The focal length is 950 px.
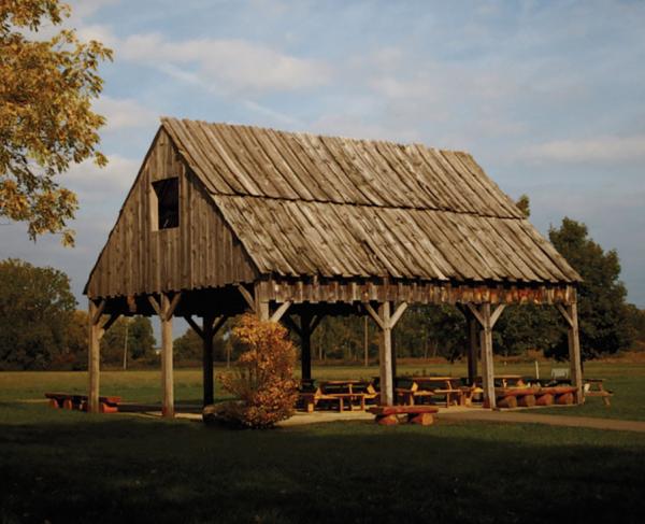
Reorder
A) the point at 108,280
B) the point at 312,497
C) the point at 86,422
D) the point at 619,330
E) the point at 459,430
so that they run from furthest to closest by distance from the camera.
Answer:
the point at 619,330, the point at 108,280, the point at 86,422, the point at 459,430, the point at 312,497

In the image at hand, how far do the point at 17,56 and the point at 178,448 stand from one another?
12.9 m

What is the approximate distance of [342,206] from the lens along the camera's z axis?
2905cm

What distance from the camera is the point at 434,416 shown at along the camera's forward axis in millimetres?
25500

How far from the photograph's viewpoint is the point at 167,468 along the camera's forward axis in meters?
14.3

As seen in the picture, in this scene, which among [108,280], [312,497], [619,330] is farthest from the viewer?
[619,330]

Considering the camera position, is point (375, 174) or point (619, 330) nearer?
point (375, 174)

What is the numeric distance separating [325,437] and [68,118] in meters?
11.7

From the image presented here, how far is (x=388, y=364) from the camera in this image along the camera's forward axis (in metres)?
26.4

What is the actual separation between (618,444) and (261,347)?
907cm

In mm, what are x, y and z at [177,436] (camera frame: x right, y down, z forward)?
(-3132, 3772, 20594)

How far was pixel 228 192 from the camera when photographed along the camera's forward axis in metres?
26.8

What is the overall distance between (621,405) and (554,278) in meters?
4.56

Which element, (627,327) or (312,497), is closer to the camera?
(312,497)

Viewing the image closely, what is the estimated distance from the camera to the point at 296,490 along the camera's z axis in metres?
12.2

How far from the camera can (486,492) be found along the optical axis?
1203 cm

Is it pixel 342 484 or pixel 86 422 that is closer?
pixel 342 484

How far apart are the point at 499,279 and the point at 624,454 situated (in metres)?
14.5

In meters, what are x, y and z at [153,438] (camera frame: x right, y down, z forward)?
(-3.58, 3.72, 20.08)

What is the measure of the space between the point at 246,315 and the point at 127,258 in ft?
27.4

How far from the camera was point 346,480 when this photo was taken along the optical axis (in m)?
13.0

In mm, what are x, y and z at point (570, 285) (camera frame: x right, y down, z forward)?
(8340, 796, 32000)

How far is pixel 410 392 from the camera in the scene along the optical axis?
93.7 ft
